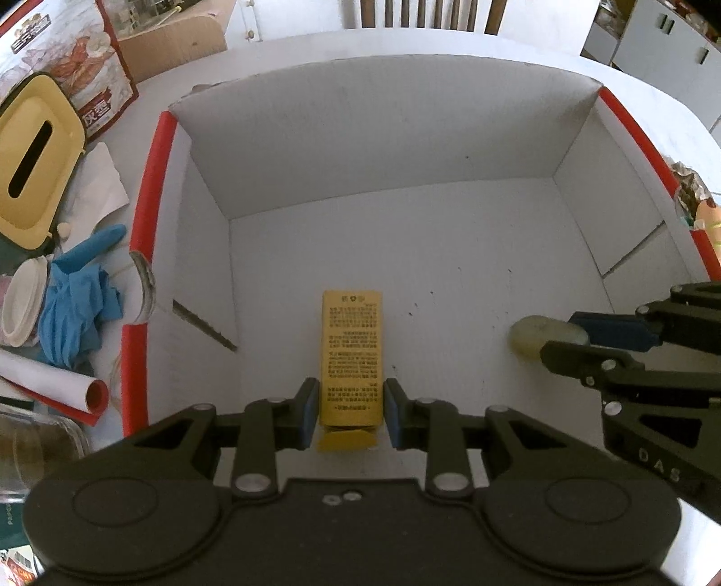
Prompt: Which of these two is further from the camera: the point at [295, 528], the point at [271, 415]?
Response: the point at [271, 415]

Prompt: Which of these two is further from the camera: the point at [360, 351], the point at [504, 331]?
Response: the point at [504, 331]

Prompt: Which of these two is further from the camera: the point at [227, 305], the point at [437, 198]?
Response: the point at [437, 198]

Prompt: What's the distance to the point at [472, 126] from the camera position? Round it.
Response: ~19 centimeters

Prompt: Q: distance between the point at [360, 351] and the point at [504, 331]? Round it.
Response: ~10 centimeters

